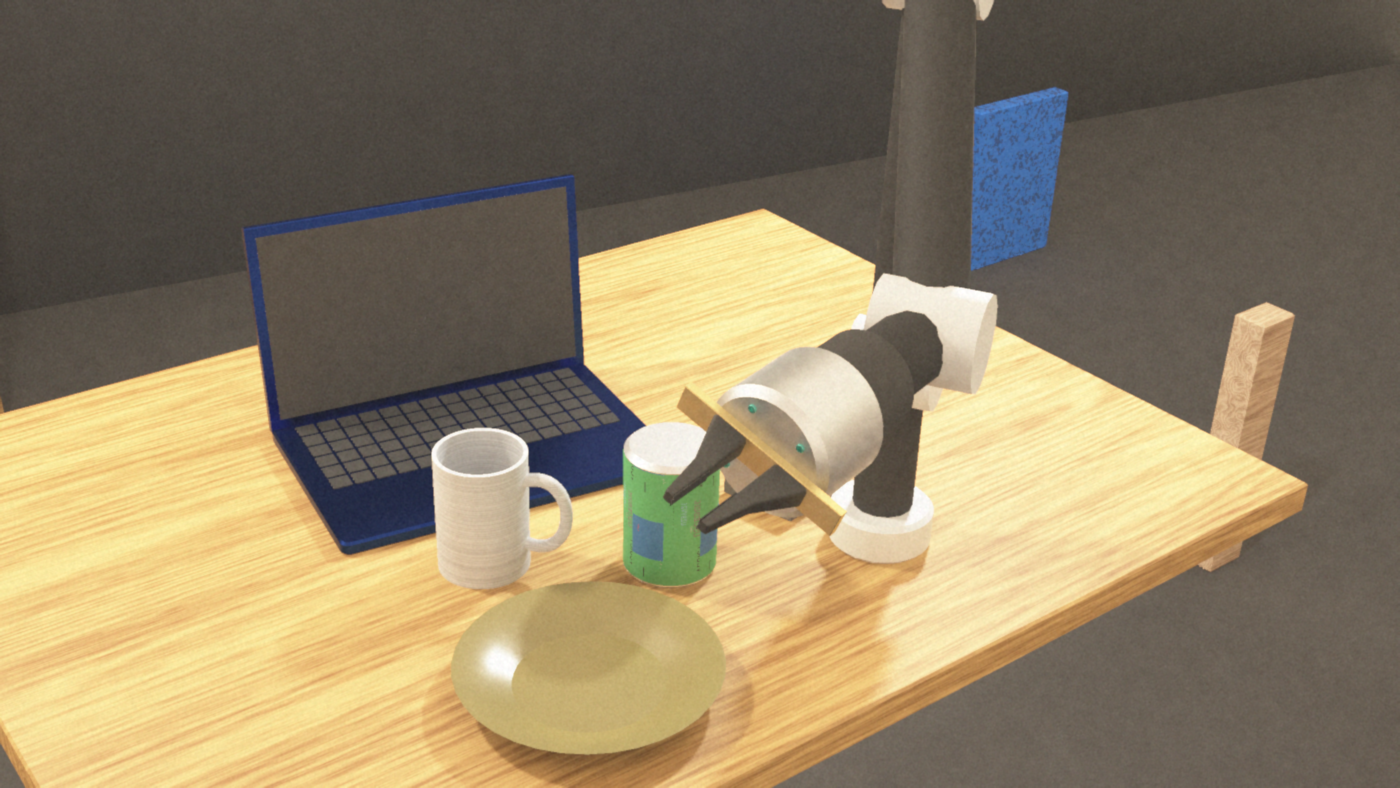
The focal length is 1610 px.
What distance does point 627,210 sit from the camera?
4067 millimetres

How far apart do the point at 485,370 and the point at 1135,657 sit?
1.427 metres

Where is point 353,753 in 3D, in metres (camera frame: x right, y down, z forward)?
(-0.230, 0.239, 1.072)

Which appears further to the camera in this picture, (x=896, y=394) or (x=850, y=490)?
(x=850, y=490)

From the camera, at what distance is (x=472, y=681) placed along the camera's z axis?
3.660 ft

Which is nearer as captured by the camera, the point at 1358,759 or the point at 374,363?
the point at 374,363

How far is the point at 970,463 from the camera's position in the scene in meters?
1.425

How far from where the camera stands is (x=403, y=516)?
51.21 inches

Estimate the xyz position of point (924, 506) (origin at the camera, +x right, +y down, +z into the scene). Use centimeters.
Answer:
(18.0, 9.0, 129.6)

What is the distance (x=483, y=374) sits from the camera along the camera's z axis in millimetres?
1495

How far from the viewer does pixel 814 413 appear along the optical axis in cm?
85.0

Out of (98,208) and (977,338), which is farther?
(98,208)

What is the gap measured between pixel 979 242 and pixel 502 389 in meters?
2.459

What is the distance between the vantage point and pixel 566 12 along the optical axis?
379.8 cm

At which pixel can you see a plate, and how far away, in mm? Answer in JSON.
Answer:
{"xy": [588, 667], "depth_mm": 1152}

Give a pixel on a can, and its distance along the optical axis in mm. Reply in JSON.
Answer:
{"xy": [657, 525], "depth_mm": 1215}

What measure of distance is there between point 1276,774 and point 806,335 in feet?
3.765

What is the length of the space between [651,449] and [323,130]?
103.26 inches

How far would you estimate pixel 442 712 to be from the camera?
1.111 metres
